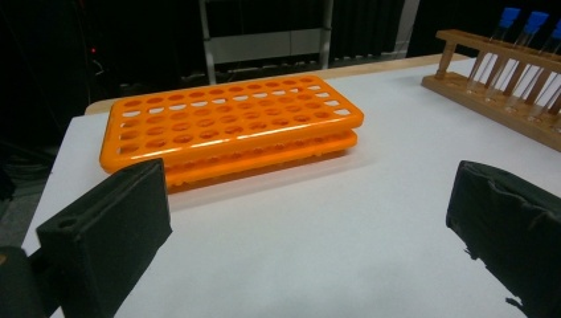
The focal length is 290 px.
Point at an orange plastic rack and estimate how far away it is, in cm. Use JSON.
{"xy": [222, 129], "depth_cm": 26.6}
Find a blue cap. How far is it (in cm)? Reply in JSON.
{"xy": [539, 16], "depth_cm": 32.7}
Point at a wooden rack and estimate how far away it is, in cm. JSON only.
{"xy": [446, 82], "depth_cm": 44.7}
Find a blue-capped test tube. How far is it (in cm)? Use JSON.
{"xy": [511, 15], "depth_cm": 35.3}
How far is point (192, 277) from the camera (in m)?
0.20
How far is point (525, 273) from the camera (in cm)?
6.2
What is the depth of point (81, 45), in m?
1.14
